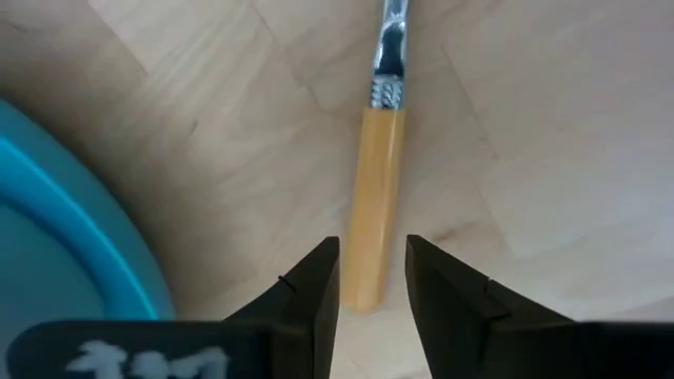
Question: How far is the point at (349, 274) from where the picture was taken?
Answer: 14.6 centimeters

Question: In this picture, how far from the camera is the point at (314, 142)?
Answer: 12.9 centimeters

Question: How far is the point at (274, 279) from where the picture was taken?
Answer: 16.4 centimeters

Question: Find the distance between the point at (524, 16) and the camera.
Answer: 10.2 centimeters

